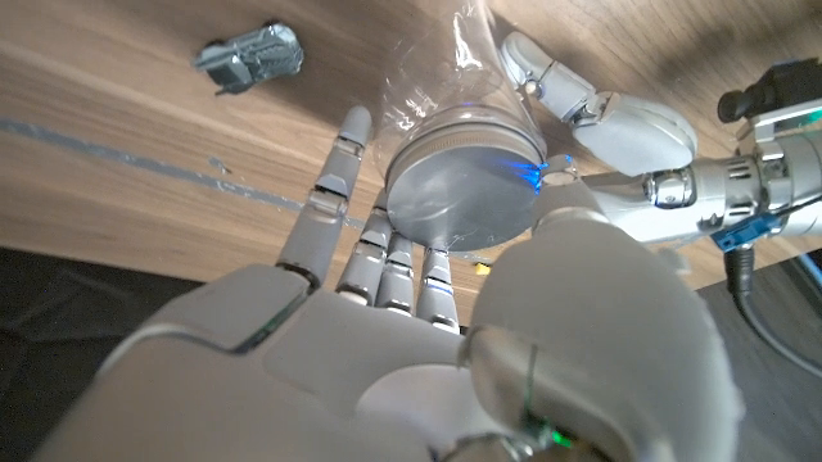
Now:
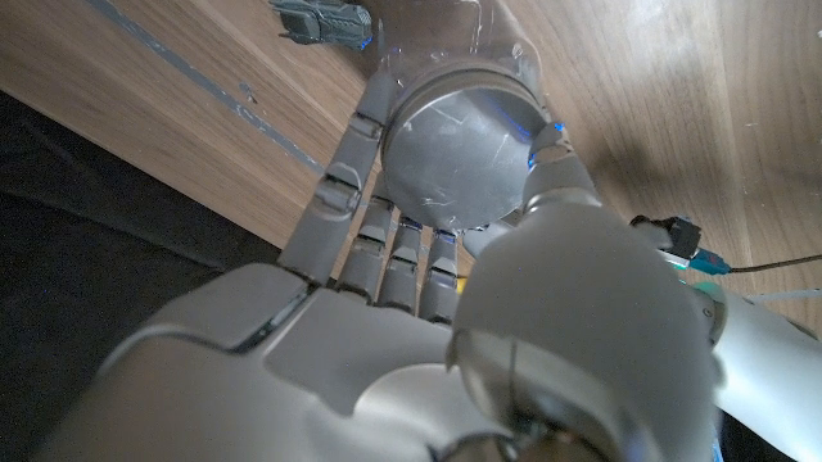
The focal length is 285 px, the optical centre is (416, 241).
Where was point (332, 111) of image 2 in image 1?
[301, 148]
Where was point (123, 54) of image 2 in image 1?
[105, 177]
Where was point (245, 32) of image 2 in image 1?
[190, 107]
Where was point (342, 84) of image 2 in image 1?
[298, 116]
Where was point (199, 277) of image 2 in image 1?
hidden
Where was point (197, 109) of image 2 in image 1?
[185, 201]
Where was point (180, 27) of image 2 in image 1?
[136, 130]
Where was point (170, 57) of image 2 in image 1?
[141, 162]
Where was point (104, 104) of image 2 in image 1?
[113, 229]
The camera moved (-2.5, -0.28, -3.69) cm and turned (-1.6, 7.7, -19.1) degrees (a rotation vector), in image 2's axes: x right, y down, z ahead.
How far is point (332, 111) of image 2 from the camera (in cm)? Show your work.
Same point in image 1: (301, 148)
Lens distortion: small, but non-square pixels can throw off triangulation
Depth by eye ≈ 28.9 cm
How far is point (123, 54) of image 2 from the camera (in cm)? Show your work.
Same point in image 1: (105, 177)
Lens distortion: small, but non-square pixels can throw off triangulation
Depth by eye ≈ 27.9 cm
